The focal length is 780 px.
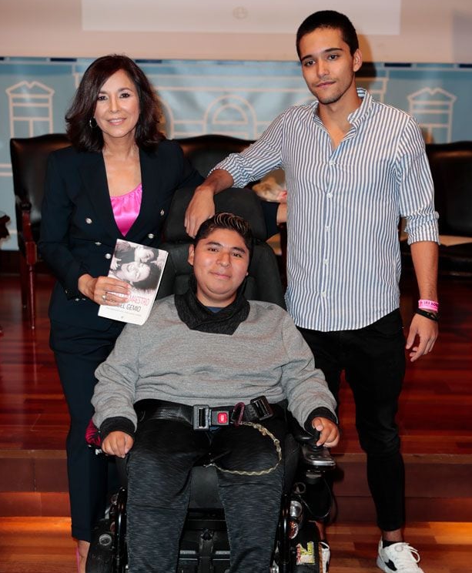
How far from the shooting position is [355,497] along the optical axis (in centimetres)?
295

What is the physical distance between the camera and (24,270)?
488 centimetres

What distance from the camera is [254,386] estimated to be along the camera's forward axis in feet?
7.20

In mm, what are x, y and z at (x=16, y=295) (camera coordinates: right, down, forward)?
(-1524, 62, 5446)

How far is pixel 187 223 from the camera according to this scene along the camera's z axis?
2324 mm

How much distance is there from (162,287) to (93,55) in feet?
12.0

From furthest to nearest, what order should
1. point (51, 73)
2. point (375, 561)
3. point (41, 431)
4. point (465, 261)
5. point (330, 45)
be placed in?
point (51, 73), point (465, 261), point (41, 431), point (375, 561), point (330, 45)

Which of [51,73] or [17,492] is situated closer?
[17,492]

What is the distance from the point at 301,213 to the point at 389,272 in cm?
31

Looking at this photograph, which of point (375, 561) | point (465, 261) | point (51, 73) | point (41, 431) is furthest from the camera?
point (51, 73)

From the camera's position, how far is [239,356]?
221 centimetres

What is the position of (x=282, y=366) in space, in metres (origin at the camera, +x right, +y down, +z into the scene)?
(0.13, 0.23, 2.26)

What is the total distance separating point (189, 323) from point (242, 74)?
12.6ft

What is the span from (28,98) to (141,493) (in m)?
4.48

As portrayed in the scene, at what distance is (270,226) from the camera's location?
2.51m

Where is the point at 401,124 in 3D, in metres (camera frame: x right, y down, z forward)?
(0.46, -0.45, 2.16)

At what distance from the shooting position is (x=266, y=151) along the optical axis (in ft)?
7.95

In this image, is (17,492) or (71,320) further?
(17,492)

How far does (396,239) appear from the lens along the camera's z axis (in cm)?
230

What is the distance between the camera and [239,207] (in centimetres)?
243

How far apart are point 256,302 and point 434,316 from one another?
1.73 feet

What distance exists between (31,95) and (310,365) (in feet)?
13.9

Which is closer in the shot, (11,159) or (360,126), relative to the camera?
(360,126)
